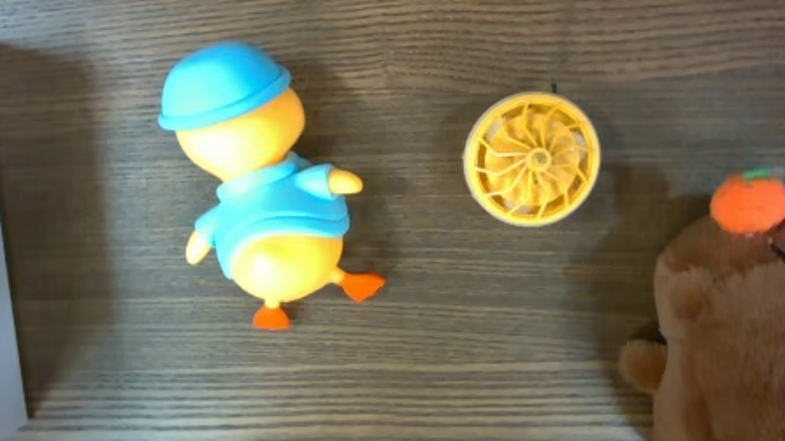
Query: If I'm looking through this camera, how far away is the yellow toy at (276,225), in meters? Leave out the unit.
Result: 0.212
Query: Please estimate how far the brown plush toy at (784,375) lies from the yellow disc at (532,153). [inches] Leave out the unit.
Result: 4.3
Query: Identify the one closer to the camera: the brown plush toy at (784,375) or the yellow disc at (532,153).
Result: brown plush toy
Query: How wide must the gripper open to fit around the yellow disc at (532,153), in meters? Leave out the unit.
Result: 0.050
